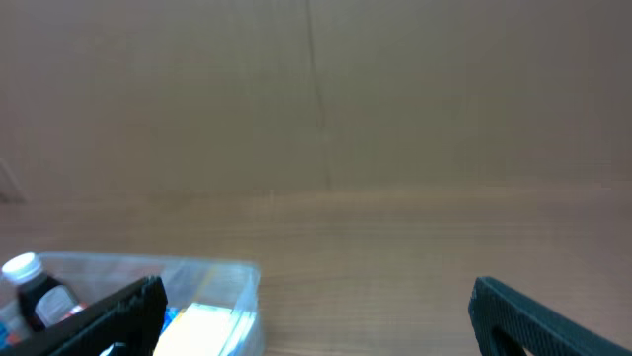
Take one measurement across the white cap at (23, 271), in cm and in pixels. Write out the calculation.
True span ≈ 3.0 cm
Edge pixels: (16, 257), (28, 280)
Apparent span = √((28 - 16)² + (280 - 257)²) = 26 px
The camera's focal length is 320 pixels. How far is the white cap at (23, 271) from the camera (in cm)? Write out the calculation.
Depth = focal length · true span / apparent span = 320 · 3.0 / 26 = 36.9 cm
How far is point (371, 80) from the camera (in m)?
0.573
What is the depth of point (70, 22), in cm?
60.8
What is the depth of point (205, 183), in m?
0.722
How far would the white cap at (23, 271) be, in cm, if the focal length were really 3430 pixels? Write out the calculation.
Depth = focal length · true span / apparent span = 3430 · 3.0 / 26 = 395.8 cm
